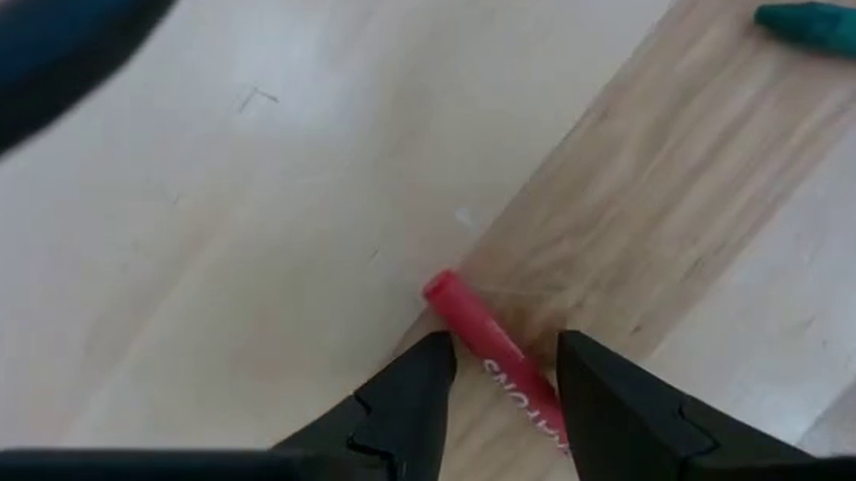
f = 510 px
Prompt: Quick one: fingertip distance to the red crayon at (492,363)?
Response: 1.4 centimeters

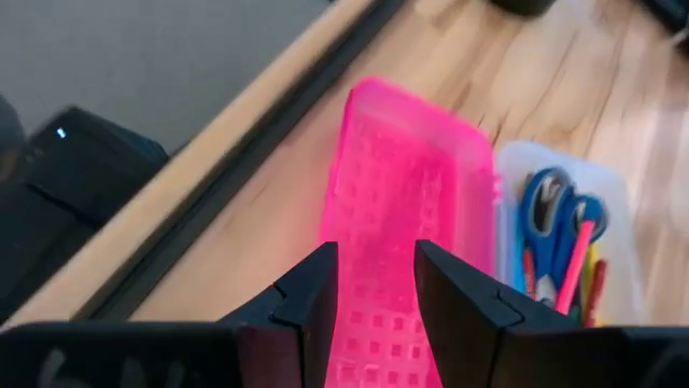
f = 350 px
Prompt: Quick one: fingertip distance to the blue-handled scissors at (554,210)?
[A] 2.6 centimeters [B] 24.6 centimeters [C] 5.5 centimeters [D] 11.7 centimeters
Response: B

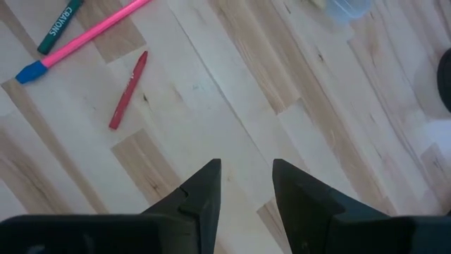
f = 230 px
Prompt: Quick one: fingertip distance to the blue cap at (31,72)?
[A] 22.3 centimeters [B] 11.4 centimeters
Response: A

